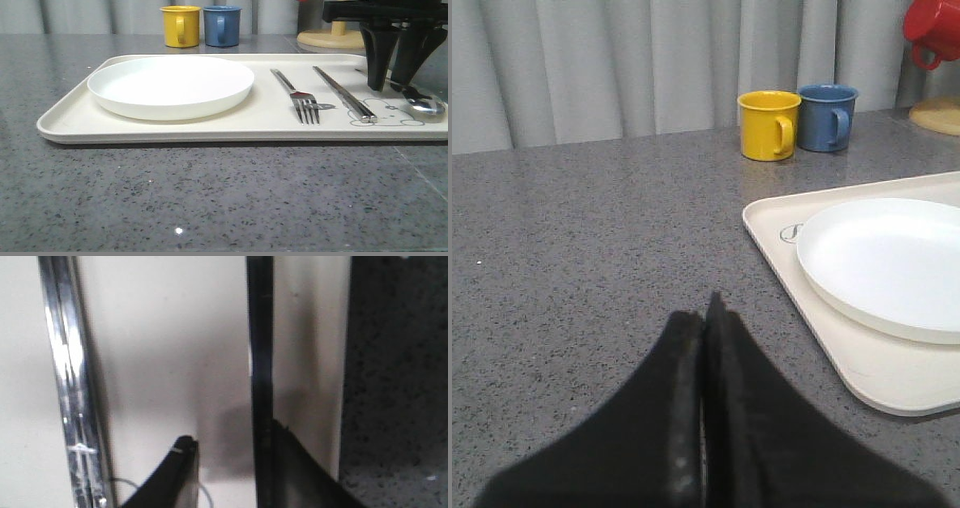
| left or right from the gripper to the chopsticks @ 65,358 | left |
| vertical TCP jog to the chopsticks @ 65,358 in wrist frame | 0.027 m up |
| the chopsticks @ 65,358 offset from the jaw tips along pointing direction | 0.016 m |
